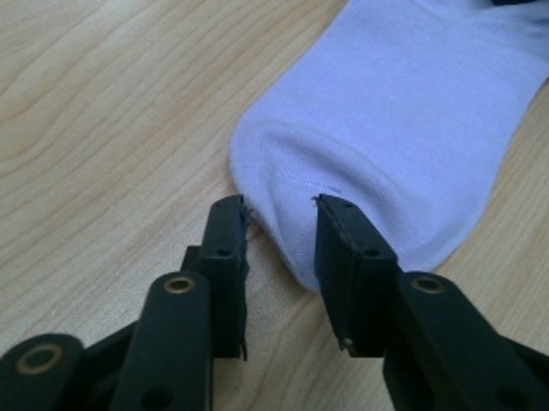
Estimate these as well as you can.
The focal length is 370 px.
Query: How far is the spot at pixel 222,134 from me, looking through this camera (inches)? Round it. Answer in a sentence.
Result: The spot at pixel 222,134 is at a depth of 5 inches.
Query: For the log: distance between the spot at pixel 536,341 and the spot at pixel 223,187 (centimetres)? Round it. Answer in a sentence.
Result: The straight-line distance between the spot at pixel 536,341 and the spot at pixel 223,187 is 10 centimetres.
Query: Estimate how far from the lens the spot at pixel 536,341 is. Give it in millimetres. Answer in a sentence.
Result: The spot at pixel 536,341 has a depth from the camera of 116 millimetres.
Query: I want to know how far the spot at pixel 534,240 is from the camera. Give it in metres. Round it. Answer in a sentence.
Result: The spot at pixel 534,240 sits 0.13 metres from the camera.
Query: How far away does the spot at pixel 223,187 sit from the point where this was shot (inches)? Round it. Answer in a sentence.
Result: The spot at pixel 223,187 appears at a camera distance of 5 inches.
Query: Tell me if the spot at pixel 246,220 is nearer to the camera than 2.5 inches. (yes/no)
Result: no
